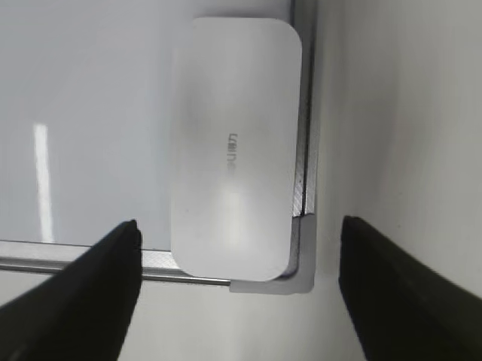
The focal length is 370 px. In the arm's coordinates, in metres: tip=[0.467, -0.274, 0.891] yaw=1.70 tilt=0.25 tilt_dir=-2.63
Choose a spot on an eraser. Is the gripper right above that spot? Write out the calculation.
Eraser: pixel (234, 147)
Spot straight below the gripper: (249, 188)
Gap right in the image ≈ -0.008 m
Gap up in the image ≈ 0.021 m
Image right, in the arm's axes = (cos(yaw), sin(yaw)) = (cos(1.70), sin(1.70)) = (-0.129, 0.992)
Image up, in the arm's axes = (-sin(yaw), cos(yaw)) = (-0.992, -0.129)
Move = gap right × image right + gap up × image up = -0.008 × (-0.129, 0.992) + 0.021 × (-0.992, -0.129) = (-0.020, -0.011) m
Target = tip + move = (0.467, -0.274) + (-0.020, -0.011) = (0.447, -0.285) m
Length of the move = √((-0.020)² + (-0.011)²) = 0.023 m
Lined up (within 0.02 m)? 0.023 ≥ 0.02, so no
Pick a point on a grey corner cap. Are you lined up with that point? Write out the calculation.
Grey corner cap: pixel (297, 259)
Spot straight below the gripper: (249, 188)
Gap right in the image ≈ 0.027 m
Gap up in the image ≈ -0.044 m
Image right, in the arm's axes = (cos(yaw), sin(yaw)) = (cos(1.70), sin(1.70)) = (-0.129, 0.992)
Image up, in the arm's axes = (-sin(yaw), cos(yaw)) = (-0.992, -0.129)
Move = gap right × image right + gap up × image up = 0.027 × (-0.129, 0.992) + (-0.044) × (-0.992, -0.129) = (0.040, 0.032) m
Target = tip + move = (0.467, -0.274) + (0.040, 0.032) = (0.507, -0.242) m
Length of the move = √(0.040² + 0.032²) = 0.051 m
Lined up (within 0.02 m)? 0.051 ≥ 0.02, so no
